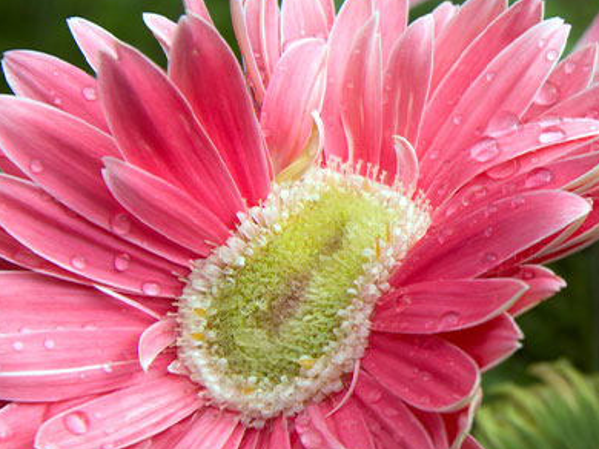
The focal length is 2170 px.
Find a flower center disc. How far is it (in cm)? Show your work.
Location: (294, 292)
Endpoints: (211, 397), (383, 185)
Size in the image = sqrt((383 - 211)**2 + (397 - 185)**2) = 273 px
Real size ~ 3.2 cm
Distance = focal length * real size / size in the image = 2170 * 3.2 / 273 = 25.4 cm
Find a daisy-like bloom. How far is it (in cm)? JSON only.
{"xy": [251, 300], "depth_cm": 25.8}
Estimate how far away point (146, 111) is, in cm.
24.6
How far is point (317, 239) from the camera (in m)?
0.255
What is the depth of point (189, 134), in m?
0.248
